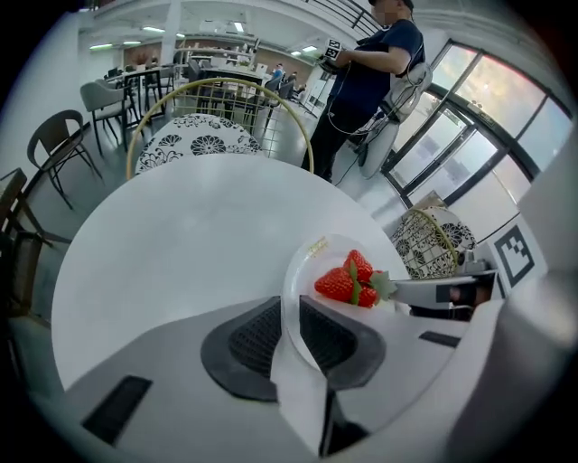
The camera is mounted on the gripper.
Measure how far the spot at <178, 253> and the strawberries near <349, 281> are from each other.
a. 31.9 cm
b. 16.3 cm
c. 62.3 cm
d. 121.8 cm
b.
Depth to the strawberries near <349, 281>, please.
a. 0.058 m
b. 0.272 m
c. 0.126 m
c.
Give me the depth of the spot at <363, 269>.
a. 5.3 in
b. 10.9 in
a.
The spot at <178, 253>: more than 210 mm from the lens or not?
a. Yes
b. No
b.
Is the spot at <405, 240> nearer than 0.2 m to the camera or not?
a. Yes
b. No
b.
